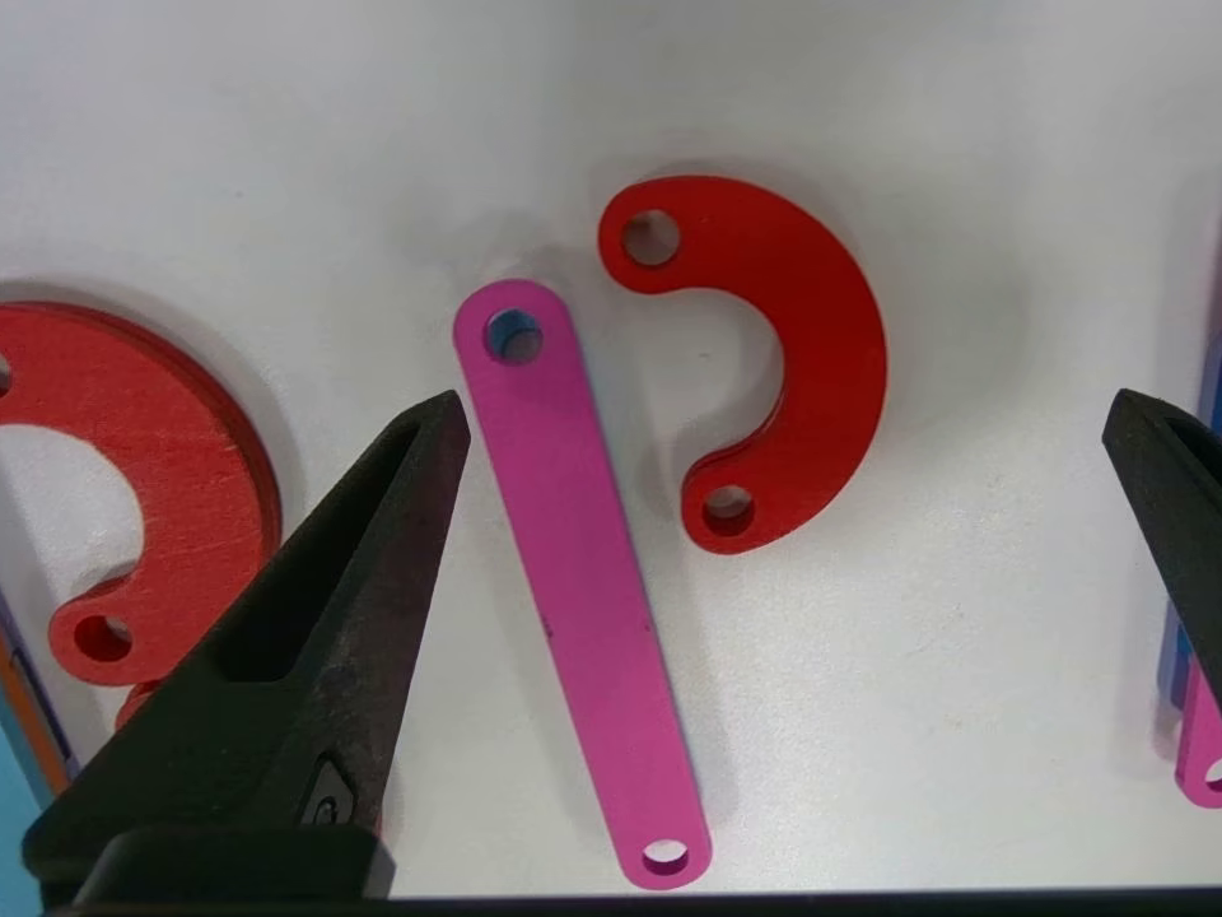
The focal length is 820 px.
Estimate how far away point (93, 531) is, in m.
0.15
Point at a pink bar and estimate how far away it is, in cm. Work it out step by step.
Pixel: (579, 575)
Edge pixels: (534, 600), (639, 570)
Size in pixels = √((639 - 534)² + (600 - 570)²) = 109 px
Actual size ≈ 2.0 cm
Depth = focal length × actual size / size in pixels = 820 × 2.0 / 109 = 15.0 cm
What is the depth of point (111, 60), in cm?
12.7
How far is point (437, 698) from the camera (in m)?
0.17
